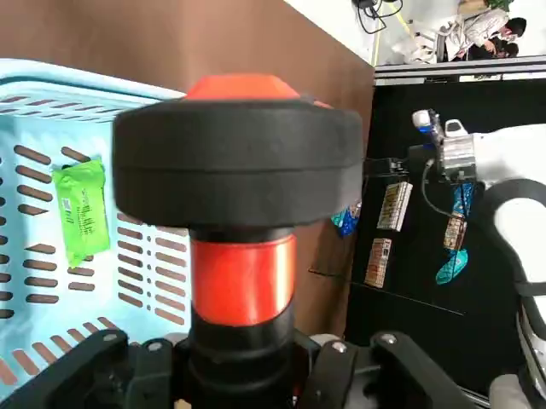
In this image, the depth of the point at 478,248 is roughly 41.3 in.
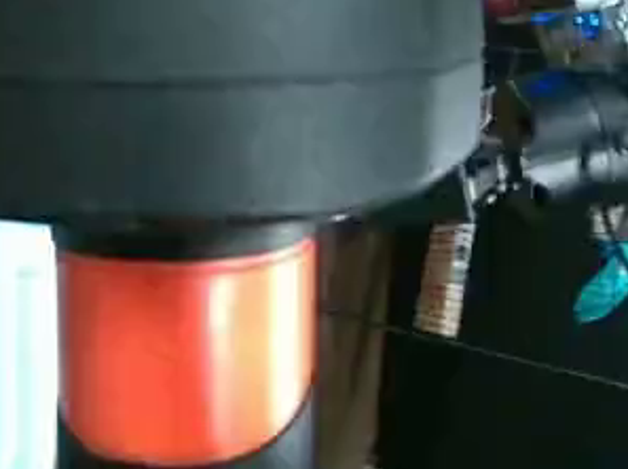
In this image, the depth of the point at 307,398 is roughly 4.4 in.
